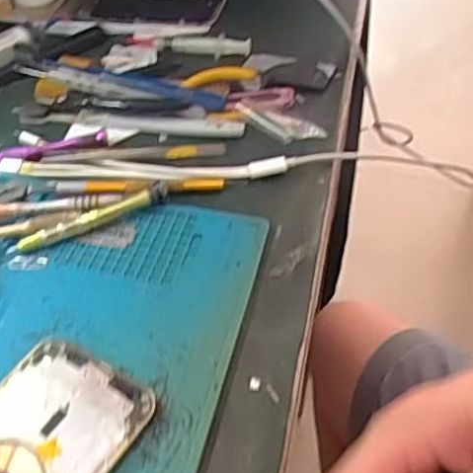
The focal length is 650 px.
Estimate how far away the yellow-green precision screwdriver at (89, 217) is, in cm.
43.0
